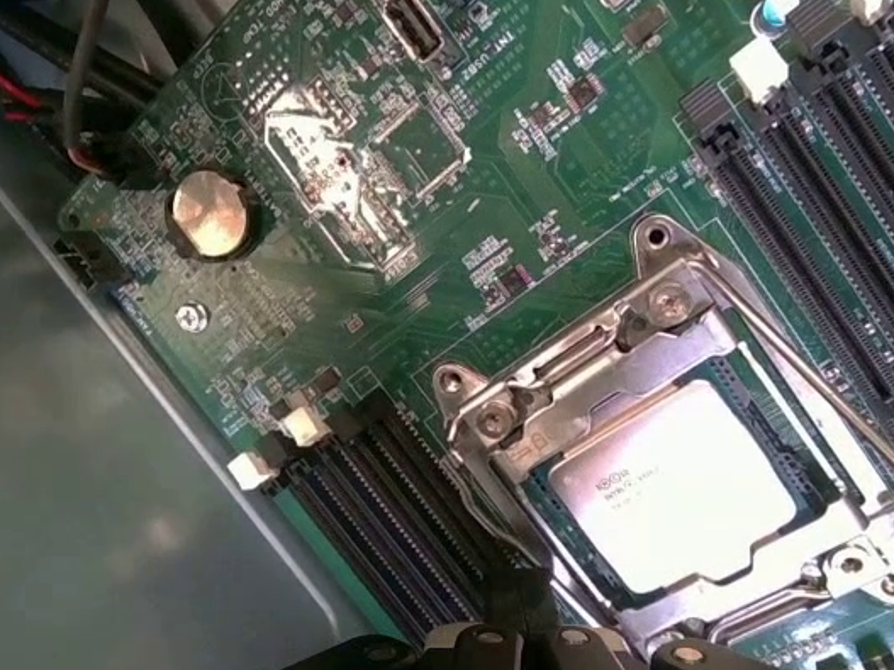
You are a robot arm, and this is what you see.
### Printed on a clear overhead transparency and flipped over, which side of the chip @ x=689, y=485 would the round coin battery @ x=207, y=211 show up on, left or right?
right

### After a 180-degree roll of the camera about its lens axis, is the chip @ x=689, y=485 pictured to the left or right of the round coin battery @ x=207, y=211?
left

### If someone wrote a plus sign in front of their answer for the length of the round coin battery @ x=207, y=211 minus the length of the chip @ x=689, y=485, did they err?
yes

